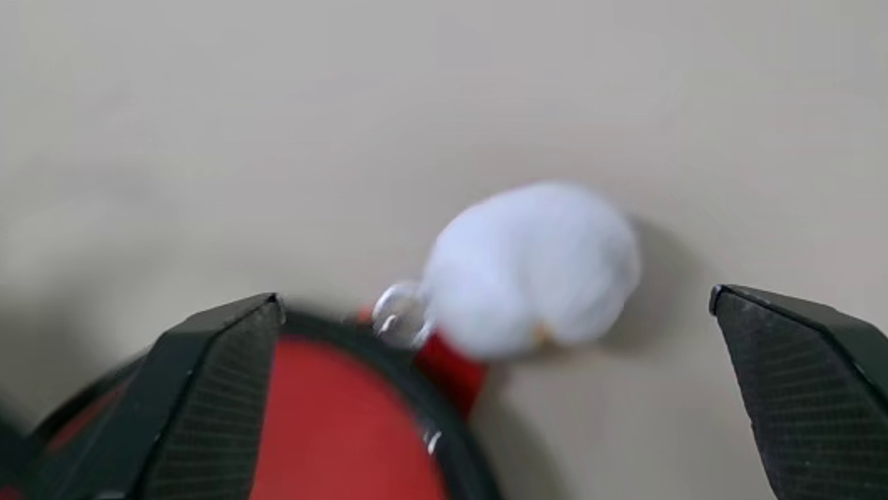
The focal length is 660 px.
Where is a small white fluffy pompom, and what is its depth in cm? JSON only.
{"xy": [532, 266], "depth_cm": 19.9}
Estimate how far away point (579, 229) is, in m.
0.201
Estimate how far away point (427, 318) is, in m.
0.218
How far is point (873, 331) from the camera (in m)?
0.079
